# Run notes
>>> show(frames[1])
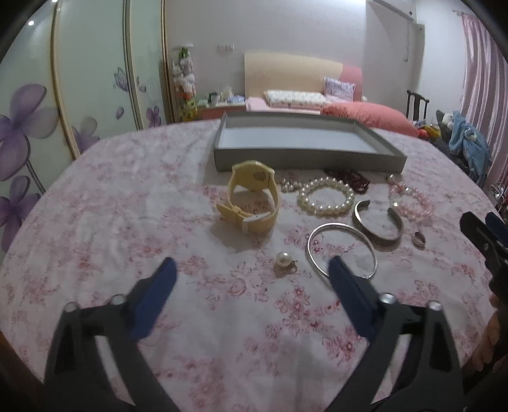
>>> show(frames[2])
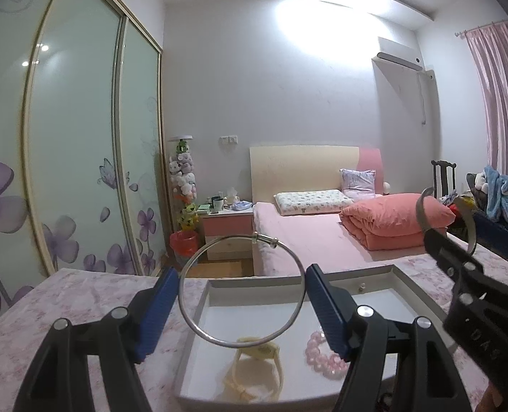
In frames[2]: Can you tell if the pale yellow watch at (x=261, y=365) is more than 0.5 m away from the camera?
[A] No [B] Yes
A
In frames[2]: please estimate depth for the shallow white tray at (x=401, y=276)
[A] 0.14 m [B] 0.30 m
B
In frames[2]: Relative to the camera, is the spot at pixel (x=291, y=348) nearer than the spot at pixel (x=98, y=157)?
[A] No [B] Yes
B
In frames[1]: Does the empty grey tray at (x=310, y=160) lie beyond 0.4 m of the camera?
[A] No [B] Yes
A
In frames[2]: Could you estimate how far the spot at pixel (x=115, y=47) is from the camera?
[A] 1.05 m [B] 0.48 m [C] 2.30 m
A
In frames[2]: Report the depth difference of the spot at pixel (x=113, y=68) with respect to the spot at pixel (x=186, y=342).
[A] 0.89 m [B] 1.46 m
A
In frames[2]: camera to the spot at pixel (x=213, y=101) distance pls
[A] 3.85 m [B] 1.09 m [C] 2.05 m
C
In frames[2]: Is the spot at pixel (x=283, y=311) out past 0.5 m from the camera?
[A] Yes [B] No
B
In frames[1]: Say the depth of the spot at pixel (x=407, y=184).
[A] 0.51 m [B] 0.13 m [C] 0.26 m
C
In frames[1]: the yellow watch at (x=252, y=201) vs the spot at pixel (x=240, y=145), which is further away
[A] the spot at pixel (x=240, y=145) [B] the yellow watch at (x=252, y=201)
A
